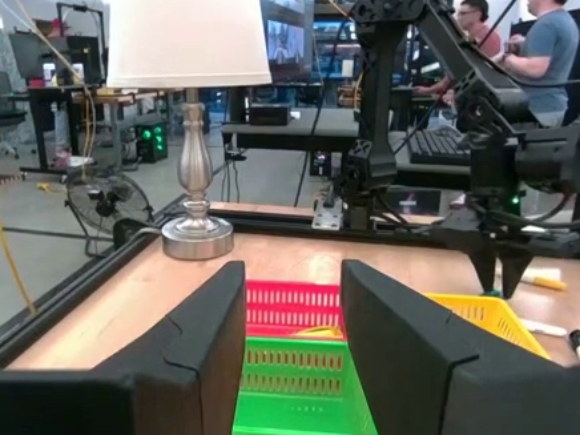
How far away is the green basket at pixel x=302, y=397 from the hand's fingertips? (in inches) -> 13.7 inches
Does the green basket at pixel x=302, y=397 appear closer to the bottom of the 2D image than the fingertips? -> yes
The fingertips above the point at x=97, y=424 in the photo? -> yes
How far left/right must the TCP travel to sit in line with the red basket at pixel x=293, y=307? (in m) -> 0.044 meters right
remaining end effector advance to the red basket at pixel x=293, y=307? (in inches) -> 14.2 inches
